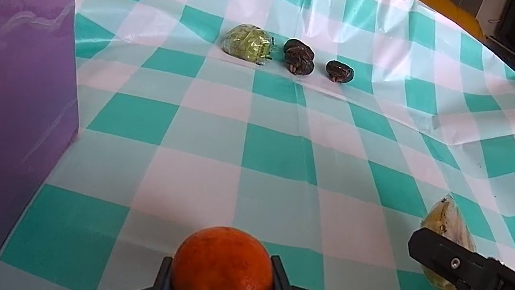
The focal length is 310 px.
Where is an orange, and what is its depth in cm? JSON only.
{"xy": [223, 280], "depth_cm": 9.3}
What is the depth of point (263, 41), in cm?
33.7
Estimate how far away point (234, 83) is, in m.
0.297
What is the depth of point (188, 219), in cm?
17.0
